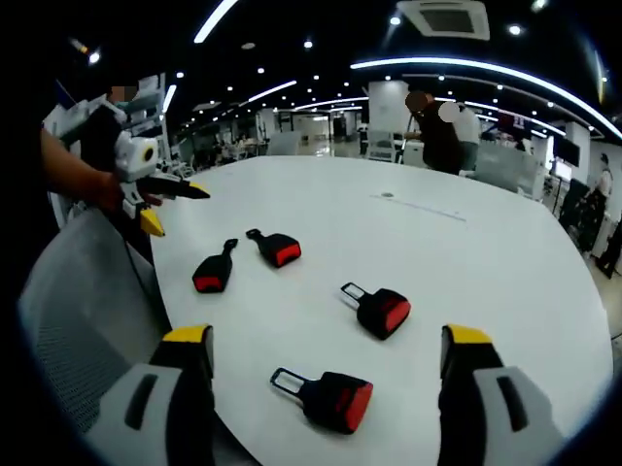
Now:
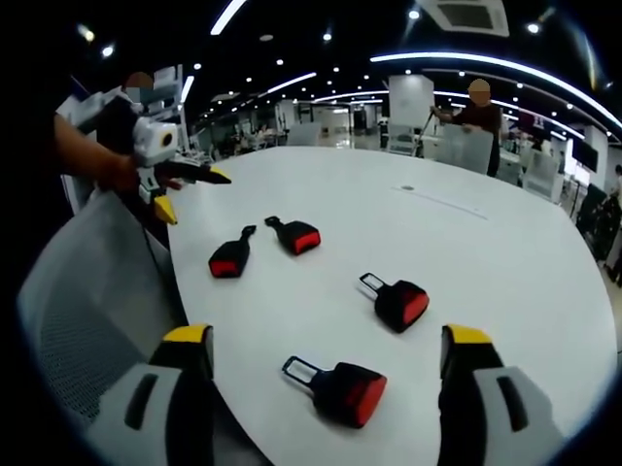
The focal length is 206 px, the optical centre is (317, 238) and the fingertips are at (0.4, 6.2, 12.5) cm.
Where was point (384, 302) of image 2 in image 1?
[366, 311]
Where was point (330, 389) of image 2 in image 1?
[318, 398]
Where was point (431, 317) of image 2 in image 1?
[414, 324]
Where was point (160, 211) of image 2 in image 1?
[147, 223]
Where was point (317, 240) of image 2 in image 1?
[297, 252]
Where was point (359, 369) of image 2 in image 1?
[344, 377]
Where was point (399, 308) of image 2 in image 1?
[381, 316]
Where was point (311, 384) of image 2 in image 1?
[300, 394]
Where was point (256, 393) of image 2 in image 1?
[247, 405]
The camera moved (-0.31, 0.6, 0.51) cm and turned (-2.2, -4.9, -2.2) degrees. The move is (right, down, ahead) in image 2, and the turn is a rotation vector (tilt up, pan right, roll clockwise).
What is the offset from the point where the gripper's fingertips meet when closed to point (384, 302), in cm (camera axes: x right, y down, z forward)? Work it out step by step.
In image 1: (366, 311)
Lens distortion: small
Corrected for the turn = (366, 311) rotated by (2.2, 4.9, 2.2) degrees = (382, 306)
Parallax in y = 306 − 302 = 4 px, too small to triangulate
Estimated depth ≈ 20.1 cm
Right of the camera ≈ 7.0 cm
Down from the camera ≈ 6.7 cm
Offset = (right, down, depth) − fingertips = (7.0, 6.7, 20.1) − (0.4, 6.2, 12.5) = (6.6, 0.5, 7.6) cm
If I closed now, would that point be between the fingertips? no
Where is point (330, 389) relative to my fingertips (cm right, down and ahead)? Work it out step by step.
In image 1: (318, 398)
Lens distortion: too large to triangulate
Estimated depth ≈ 12.9 cm
Right of the camera ≈ 1.0 cm
Down from the camera ≈ 11.8 cm
Offset = (right, down, depth) − fingertips = (1.0, 11.8, 12.9) − (0.4, 6.2, 12.5) = (0.6, 5.6, 0.4) cm
If I closed now, would that point be between the fingertips? no
